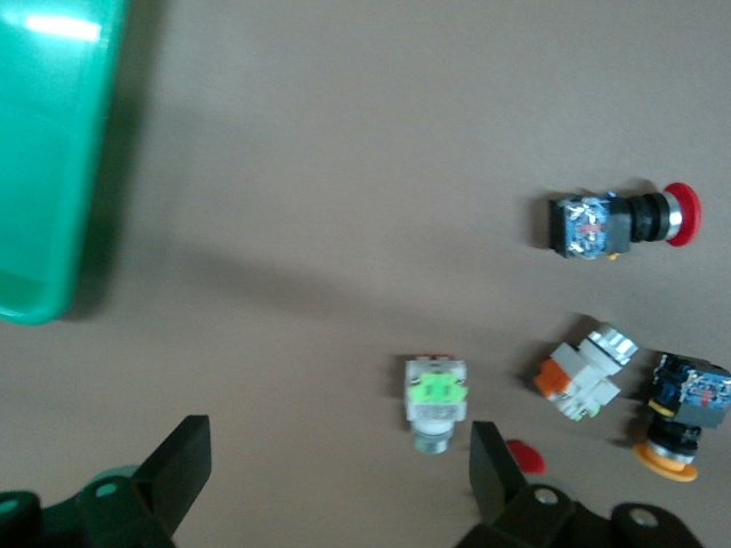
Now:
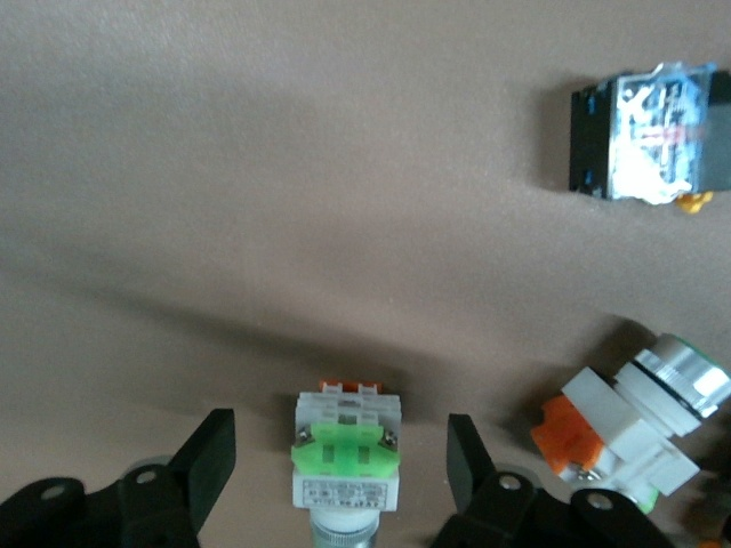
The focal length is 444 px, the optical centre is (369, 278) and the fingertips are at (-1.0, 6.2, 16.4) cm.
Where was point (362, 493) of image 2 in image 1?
[445, 412]
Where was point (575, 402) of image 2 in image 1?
[556, 361]
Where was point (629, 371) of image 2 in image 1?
[585, 343]
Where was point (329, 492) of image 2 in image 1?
[428, 412]
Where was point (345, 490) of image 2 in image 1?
[436, 410]
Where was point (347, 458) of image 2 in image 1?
[437, 392]
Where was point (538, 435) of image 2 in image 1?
[537, 381]
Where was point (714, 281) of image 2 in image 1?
[630, 293]
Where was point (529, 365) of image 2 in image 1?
[532, 342]
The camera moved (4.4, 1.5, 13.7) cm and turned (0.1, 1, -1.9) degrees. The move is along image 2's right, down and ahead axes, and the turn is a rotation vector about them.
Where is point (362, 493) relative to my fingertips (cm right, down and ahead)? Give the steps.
In image 1: (445, 412)
Lens distortion: small
Corrected for the turn = (445, 412) rotated by (-0.1, -1, 1.9) degrees = (433, 415)
Disparity in y = 415 − 493 = -78 px
Pixels from centre = 415 − 278 = 137 px
Depth = (focal length × move down − pixels from centre × move ahead) / disparity = (444 × 1.5 − 137 × 13.7) / (-78) = (666 − 1876.9) / (-78) = -1210.9 / (-78) = 15.5 cm
Right of the camera = (x − centre x) × depth / focal length = (362 − 369) × 15.5 / 444 = -0.2 cm
Down from the camera = (y − centre y) × depth / focal length = (493 − 278) × 15.5 / 444 = 7.5 cm
From the fingertips = (right, down, depth) − fingertips = (-0.2, 7.5, 15.5) − (-1.0, 6.2, 16.4) = (0.8, 1.3, -0.9) cm
If I closed now, would that point be between the fingertips? maybe
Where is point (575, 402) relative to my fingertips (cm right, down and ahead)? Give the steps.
In image 1: (556, 361)
Lens distortion: small
Corrected for the turn = (556, 361) rotated by (-0.1, -1, 1.9) degrees = (544, 367)
Disparity in y = 367 − 402 = -35 px
Pixels from centre = 367 − 278 = 89 px
Depth = (focal length × move down − pixels from centre × move ahead) / disparity = (444 × 1.5 − 89 × 13.7) / (-35) = (666 − 1219.3) / (-35) = -553.3 / (-35) = 15.8 cm
Right of the camera = (x − centre x) × depth / focal length = (575 − 369) × 15.8 / 444 = 7.3 cm
Down from the camera = (y − centre y) × depth / focal length = (402 − 278) × 15.8 / 444 = 4.4 cm
From the fingertips = (right, down, depth) − fingertips = (7.3, 4.4, 15.8) − (-1.0, 6.2, 16.4) = (8.3, -1.8, -0.6) cm
If I closed now, would that point be between the fingertips? no
